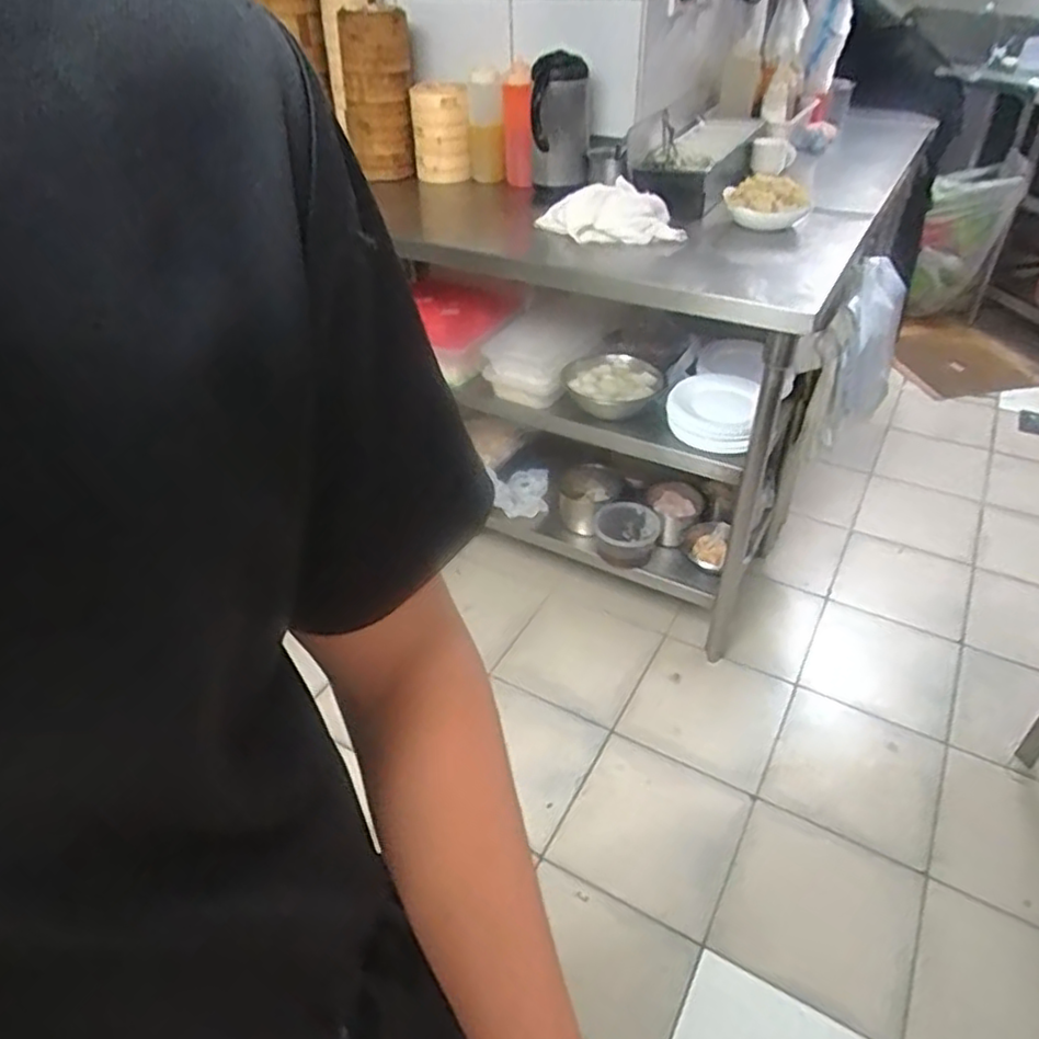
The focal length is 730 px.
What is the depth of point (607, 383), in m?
1.503
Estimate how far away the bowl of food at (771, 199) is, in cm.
138.0
